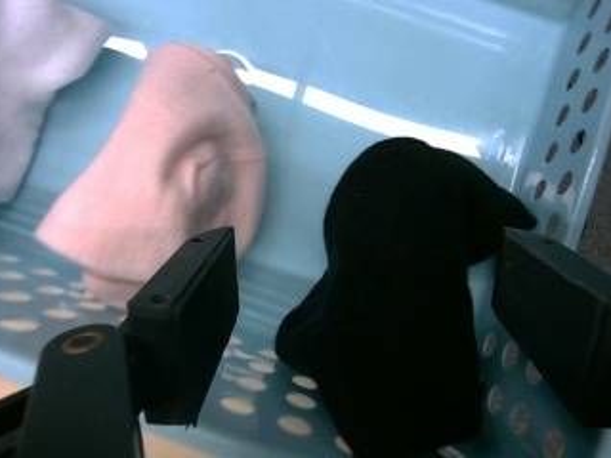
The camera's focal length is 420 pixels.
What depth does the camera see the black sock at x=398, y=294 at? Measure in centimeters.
11.8 centimeters

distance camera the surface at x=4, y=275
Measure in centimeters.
14.6 centimeters

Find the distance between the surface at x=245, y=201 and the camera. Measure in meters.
0.158 meters

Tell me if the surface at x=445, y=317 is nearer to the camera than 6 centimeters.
no

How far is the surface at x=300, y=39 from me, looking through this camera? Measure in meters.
0.182 meters

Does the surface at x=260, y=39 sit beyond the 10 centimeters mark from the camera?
yes

